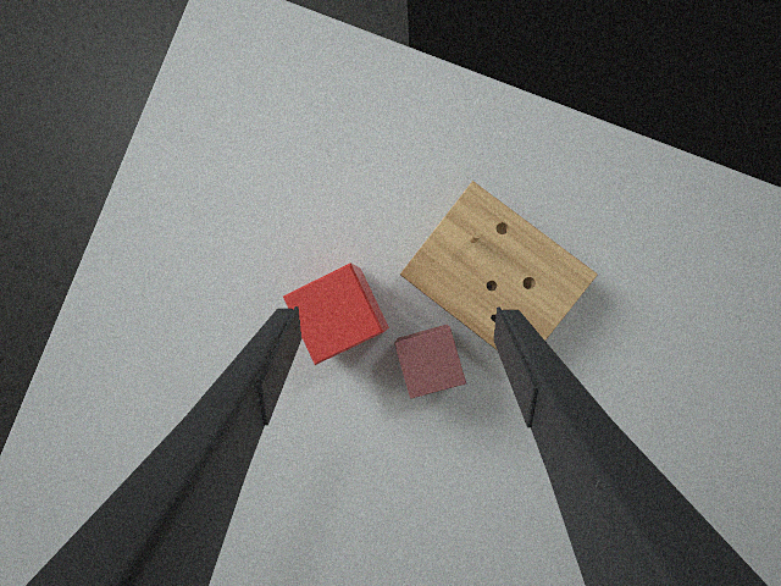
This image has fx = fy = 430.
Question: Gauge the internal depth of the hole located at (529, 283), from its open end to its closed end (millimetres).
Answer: 9

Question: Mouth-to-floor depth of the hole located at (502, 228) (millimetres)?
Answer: 6

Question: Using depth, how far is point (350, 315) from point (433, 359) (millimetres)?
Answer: 52

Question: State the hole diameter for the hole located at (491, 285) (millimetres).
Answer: 6

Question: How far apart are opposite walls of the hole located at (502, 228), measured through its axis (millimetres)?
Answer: 7

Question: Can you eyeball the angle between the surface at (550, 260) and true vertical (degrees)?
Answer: 90

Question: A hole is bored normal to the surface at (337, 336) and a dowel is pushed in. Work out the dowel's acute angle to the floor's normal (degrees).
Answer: 0

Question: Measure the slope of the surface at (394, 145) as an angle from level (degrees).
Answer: 0

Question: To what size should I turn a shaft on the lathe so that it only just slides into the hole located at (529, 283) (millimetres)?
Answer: 7

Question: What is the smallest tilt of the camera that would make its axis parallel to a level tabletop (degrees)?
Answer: 86

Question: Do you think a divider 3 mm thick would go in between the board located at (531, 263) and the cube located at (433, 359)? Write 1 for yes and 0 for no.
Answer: 1

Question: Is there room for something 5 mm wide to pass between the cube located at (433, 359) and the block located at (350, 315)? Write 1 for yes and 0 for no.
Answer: 1

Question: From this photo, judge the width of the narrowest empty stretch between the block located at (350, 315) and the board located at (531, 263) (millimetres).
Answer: 21

